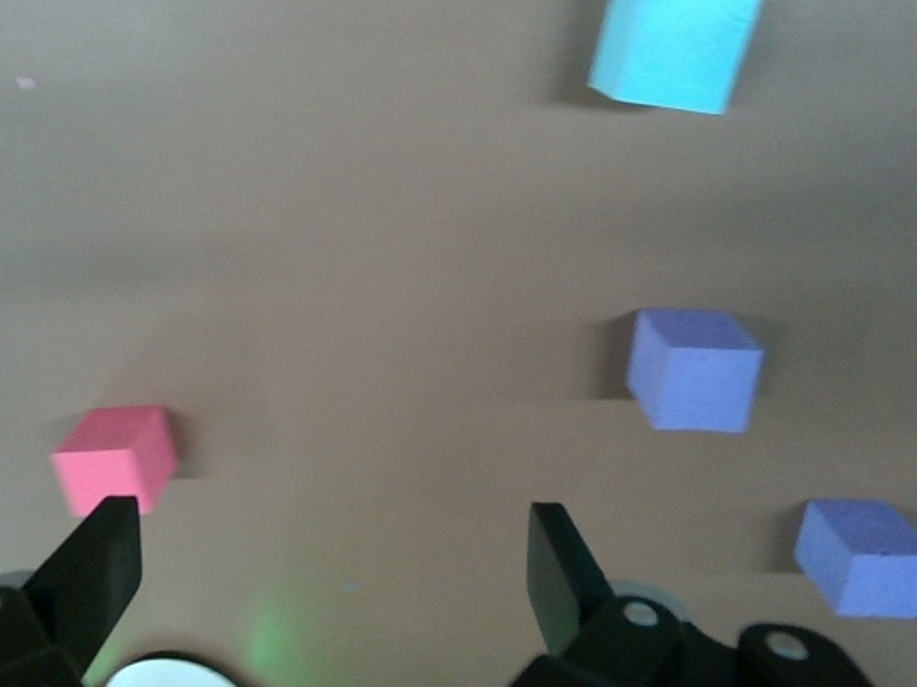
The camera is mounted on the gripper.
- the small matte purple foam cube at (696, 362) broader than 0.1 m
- no
